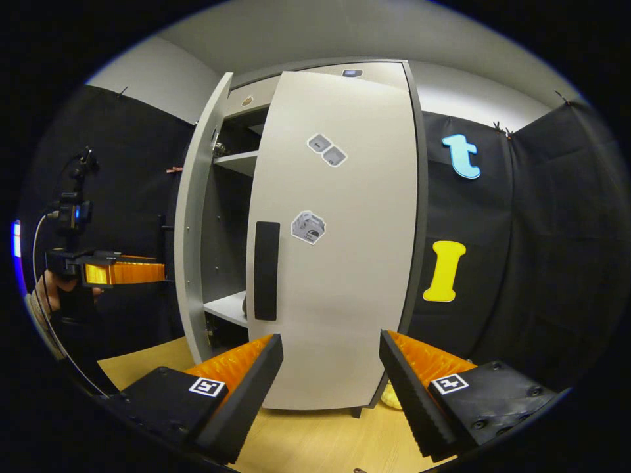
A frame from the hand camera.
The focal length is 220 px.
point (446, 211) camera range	83 cm
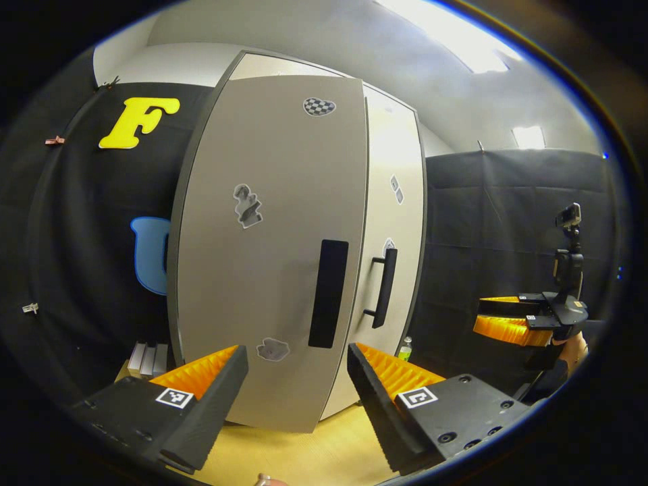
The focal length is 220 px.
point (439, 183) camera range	125 cm
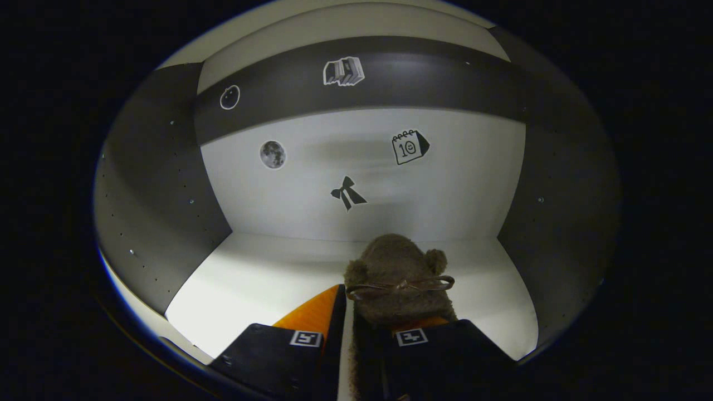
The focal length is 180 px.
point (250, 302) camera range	16 cm
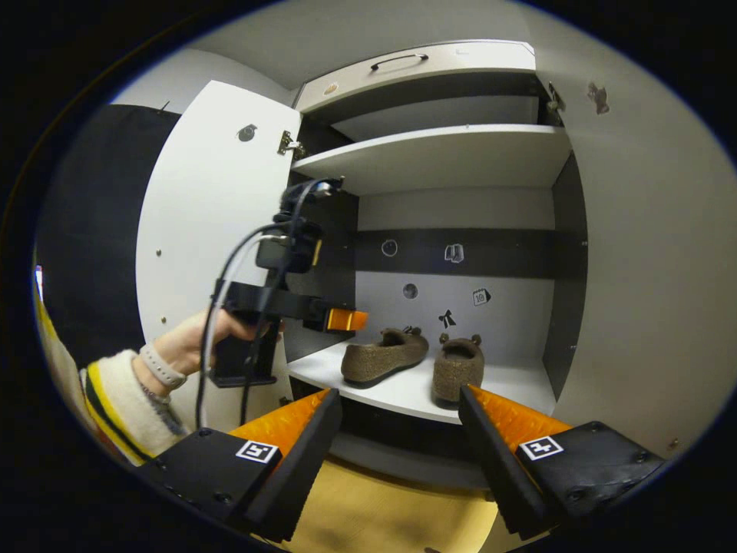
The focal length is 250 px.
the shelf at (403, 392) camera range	35 cm
